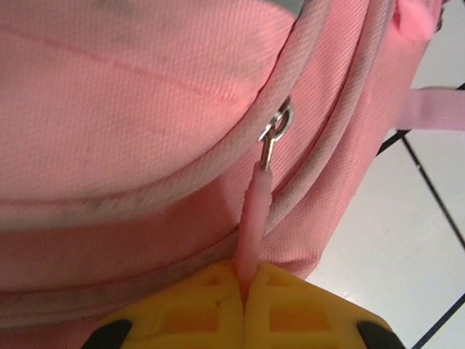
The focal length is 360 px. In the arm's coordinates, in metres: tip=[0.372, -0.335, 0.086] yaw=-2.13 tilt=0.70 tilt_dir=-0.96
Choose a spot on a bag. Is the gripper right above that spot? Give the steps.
Bag: pixel (88, 174)
Where the gripper would land: (187, 253)
Offset right in the image ≈ -0.038 m
Offset up in the image ≈ 0.026 m
Image right, in the arm's axes = (cos(yaw), sin(yaw)) = (cos(-2.13), sin(-2.13)) = (-0.531, -0.848)
Image up, in the arm's axes = (-sin(yaw), cos(yaw)) = (0.848, -0.531)
Move = offset right × image right + offset up × image up = -0.038 × (-0.531, -0.848) + 0.026 × (0.848, -0.531) = (0.042, 0.018) m
Goal = tip + move = (0.372, -0.335) + (0.042, 0.018) = (0.414, -0.317) m
Distance to move = √(0.042² + 0.018²) = 0.046 m
Lined up (within 0.02 m)? 0.046 ≥ 0.02, so no
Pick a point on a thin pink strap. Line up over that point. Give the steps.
Thin pink strap: pixel (431, 109)
Where the gripper would land: (187, 253)
Offset right in the image ≈ 0.146 m
Offset up in the image ≈ 0.080 m
Image right, in the arm's axes = (cos(yaw), sin(yaw)) = (cos(-2.13), sin(-2.13)) = (-0.531, -0.848)
Image up, in the arm's axes = (-sin(yaw), cos(yaw)) = (0.848, -0.531)
Move = offset right × image right + offset up × image up = 0.146 × (-0.531, -0.848) + 0.080 × (0.848, -0.531) = (-0.010, -0.166) m
Goal = tip + move = (0.372, -0.335) + (-0.010, -0.166) = (0.362, -0.501) m
Distance to move = √((-0.010)² + (-0.166)²) = 0.166 m
Already lined up (within 0.02 m)? 0.166 ≥ 0.02, so no
